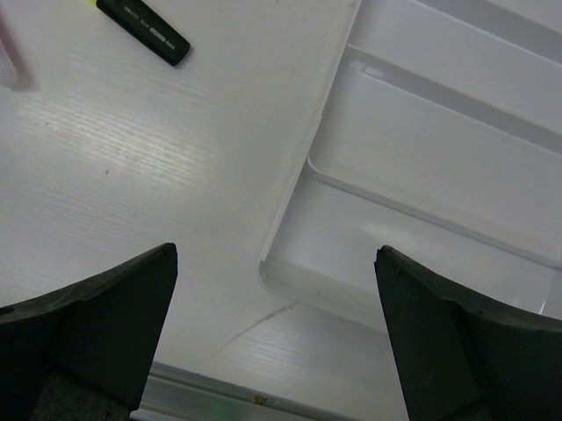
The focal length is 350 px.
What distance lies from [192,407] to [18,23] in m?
0.34

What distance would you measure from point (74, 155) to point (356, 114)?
23.7cm

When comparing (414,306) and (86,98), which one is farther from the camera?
(86,98)

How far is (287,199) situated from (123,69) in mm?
175

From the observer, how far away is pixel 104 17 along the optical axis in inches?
10.97

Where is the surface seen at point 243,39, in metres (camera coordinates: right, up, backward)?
(-0.038, 0.143, -0.290)

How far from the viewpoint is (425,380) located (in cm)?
9.5

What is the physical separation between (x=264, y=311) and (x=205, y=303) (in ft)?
0.17

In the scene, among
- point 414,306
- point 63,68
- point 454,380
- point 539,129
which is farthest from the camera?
point 539,129

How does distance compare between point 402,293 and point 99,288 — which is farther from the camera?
point 402,293

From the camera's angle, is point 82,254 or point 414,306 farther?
point 82,254

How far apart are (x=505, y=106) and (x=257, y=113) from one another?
0.23 m

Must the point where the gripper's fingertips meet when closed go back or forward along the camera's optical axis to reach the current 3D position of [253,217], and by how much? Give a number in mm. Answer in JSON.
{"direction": "forward", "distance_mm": 143}

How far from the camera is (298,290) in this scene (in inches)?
11.57

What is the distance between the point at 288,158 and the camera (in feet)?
0.97

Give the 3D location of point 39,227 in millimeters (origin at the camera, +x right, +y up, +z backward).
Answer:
(-201, -16, -275)

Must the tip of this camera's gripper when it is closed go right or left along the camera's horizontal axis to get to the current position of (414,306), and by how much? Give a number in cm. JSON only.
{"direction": "right", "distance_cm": 4.4}

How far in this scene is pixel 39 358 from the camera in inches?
2.70

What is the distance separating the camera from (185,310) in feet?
0.94

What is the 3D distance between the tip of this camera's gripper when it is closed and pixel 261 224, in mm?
145

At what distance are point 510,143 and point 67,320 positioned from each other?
0.35 meters

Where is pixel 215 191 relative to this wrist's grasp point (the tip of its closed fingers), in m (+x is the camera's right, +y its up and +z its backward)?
(-0.055, 0.033, -0.140)

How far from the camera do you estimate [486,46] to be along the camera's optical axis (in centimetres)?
31.0

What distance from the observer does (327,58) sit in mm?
297

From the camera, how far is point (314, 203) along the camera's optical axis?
29.5 cm

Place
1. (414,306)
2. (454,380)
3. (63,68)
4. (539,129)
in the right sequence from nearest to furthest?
(454,380) < (414,306) < (63,68) < (539,129)

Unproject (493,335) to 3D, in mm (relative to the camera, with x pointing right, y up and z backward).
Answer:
(38, -24, -63)
